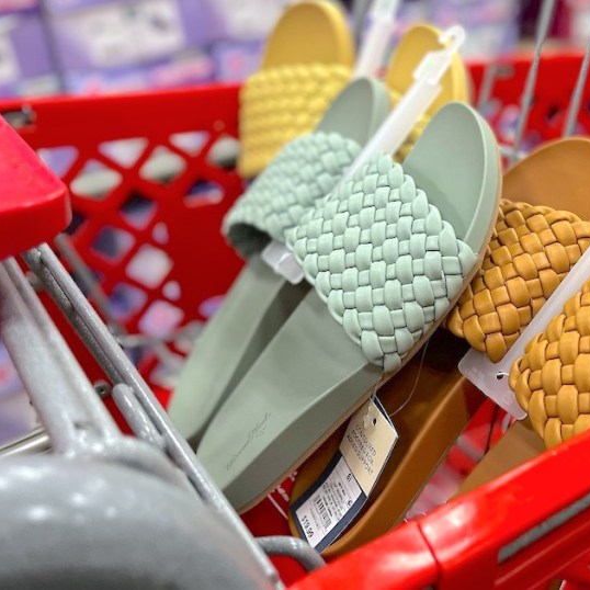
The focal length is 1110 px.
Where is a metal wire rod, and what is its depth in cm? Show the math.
Position in the image: (140, 389)
Opposite edges: (33, 251), (279, 585)
Size in the image = √((279 - 33)² + (585 - 251)²) = 415 px
Physical size ≈ 18.2 cm
Depth = focal length · physical size / size in the image = 1110 · 18.2 / 415 = 48.7 cm
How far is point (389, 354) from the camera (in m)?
0.55
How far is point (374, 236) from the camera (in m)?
0.57
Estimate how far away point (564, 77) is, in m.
0.89
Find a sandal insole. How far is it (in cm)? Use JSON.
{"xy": [438, 367], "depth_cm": 60.5}
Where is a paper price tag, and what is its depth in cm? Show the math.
Position in the image: (347, 478)
Opposite edges: (309, 542), (385, 411)
Size in the image = √((385 - 309)² + (542 - 411)²) = 151 px
Physical size ≈ 8.1 cm
Depth = focal length · physical size / size in the image = 1110 · 8.1 / 151 = 59.5 cm
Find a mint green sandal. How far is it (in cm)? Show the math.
Position in the image: (360, 299)
Opposite edges: (225, 491), (485, 124)
Size in the image = √((485 - 225)² + (491 - 124)²) = 450 px
Physical size ≈ 23.5 cm
Depth = focal length · physical size / size in the image = 1110 · 23.5 / 450 = 58.0 cm
